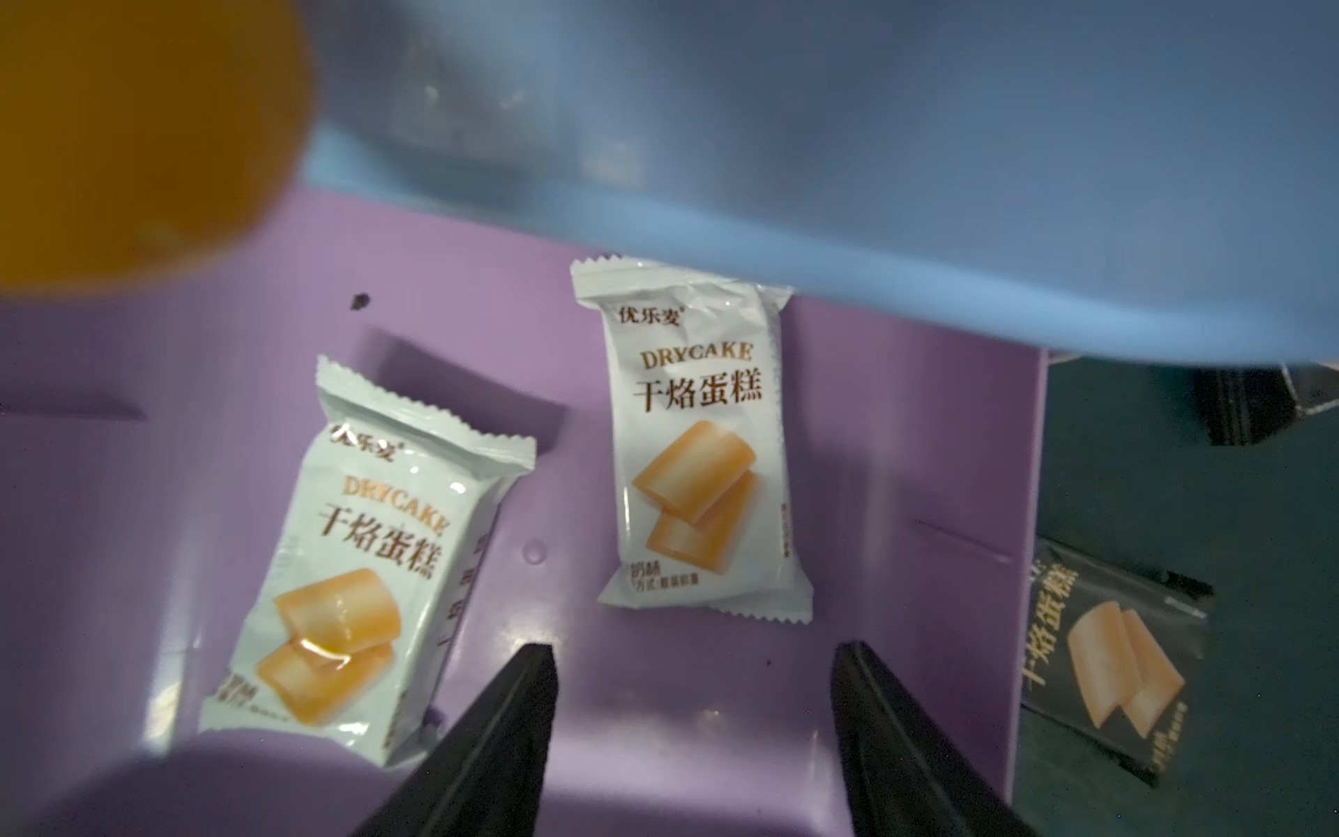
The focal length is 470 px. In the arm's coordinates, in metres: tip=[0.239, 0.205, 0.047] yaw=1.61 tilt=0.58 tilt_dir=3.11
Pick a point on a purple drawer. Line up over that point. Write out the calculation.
Purple drawer: at (182, 471)
Spot straight below the gripper: (685, 625)
Gap right in the image ≈ -0.134 m
Gap up in the image ≈ 0.040 m
Image right, in the arm's axes = (cos(yaw), sin(yaw)) = (cos(1.61), sin(1.61)) = (-0.039, 0.999)
Image up, in the arm's axes = (-sin(yaw), cos(yaw)) = (-0.999, -0.039)
Move = gap right × image right + gap up × image up = -0.134 × (-0.039, 0.999) + 0.040 × (-0.999, -0.039) = (-0.035, -0.135) m
Goal = tip + move = (0.239, 0.205) + (-0.035, -0.135) = (0.204, 0.070) m
Length of the move = √((-0.035)² + (-0.135)²) = 0.139 m
Lined up to begin with (within 0.02 m)? 0.139 ≥ 0.02, so no
